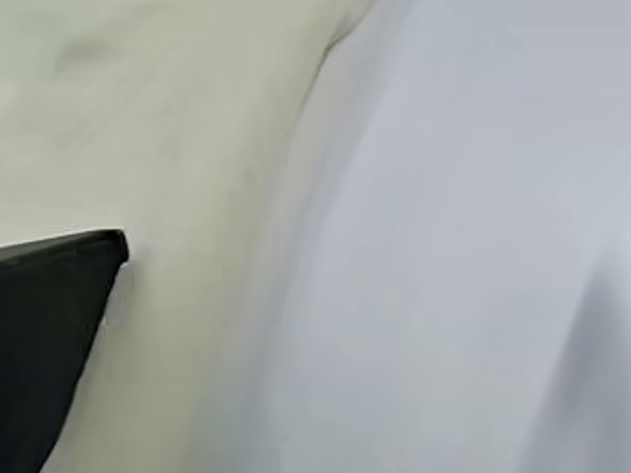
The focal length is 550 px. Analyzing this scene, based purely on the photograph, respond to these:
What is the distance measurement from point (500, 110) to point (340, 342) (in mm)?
73

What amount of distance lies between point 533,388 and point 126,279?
0.09 metres

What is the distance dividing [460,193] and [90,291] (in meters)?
0.08

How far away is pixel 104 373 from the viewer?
9.8 cm

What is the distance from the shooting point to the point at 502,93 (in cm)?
14.0

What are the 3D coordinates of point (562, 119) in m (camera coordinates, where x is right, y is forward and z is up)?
(0.064, 0.135, 0.031)

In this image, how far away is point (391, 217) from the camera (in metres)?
0.13

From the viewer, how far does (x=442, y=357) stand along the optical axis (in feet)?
0.40

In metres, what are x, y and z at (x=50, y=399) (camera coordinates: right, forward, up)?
(-0.041, 0.095, -0.025)

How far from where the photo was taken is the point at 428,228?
0.425ft

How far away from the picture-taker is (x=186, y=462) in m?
0.10

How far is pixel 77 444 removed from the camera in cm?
10.1

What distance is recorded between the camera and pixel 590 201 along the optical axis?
128mm

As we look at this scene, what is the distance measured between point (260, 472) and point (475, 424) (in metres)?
0.05

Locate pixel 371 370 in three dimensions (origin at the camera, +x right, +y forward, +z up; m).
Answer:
(0.013, 0.122, -0.029)

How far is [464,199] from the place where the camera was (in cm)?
13.2

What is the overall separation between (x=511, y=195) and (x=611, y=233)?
0.03 metres
